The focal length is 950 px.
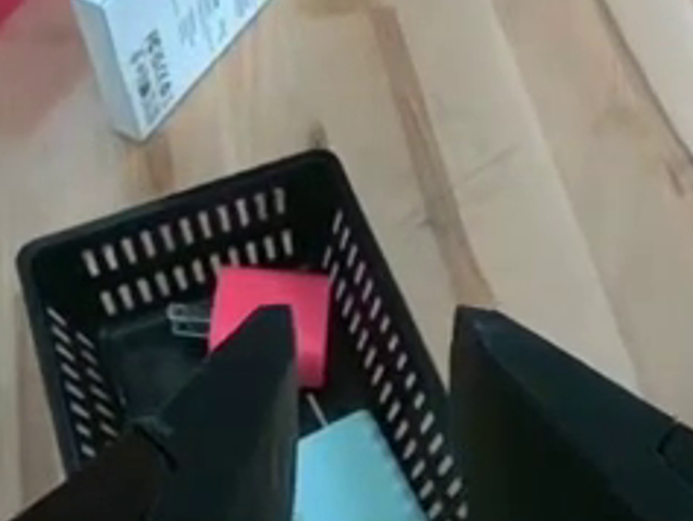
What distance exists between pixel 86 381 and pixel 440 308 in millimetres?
134

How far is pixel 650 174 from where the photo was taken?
1.296ft

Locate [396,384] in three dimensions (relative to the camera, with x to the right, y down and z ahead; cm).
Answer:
(1.6, 4.1, 32.0)

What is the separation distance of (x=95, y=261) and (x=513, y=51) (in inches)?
8.23

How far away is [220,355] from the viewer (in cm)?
9.3

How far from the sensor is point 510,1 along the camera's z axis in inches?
17.20

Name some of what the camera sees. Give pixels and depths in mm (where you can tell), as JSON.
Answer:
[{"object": "black basket", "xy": [71, 305], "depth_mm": 335}, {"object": "mint-green cube", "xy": [358, 501], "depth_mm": 302}, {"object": "pink cube", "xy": [308, 332]}]

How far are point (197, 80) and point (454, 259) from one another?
137mm

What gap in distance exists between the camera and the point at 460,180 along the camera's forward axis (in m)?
0.394

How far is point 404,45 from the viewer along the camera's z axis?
1.394ft

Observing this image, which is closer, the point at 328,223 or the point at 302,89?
the point at 328,223

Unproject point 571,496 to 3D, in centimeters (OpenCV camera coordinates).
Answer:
(1.8, 1.9, 7.8)

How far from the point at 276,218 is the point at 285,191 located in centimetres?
1.3

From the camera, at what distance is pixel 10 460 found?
337 millimetres

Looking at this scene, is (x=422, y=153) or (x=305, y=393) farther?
(x=422, y=153)

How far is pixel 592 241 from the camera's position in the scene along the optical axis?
1.248 feet

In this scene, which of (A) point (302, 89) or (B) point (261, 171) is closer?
(B) point (261, 171)

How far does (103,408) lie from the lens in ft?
1.074
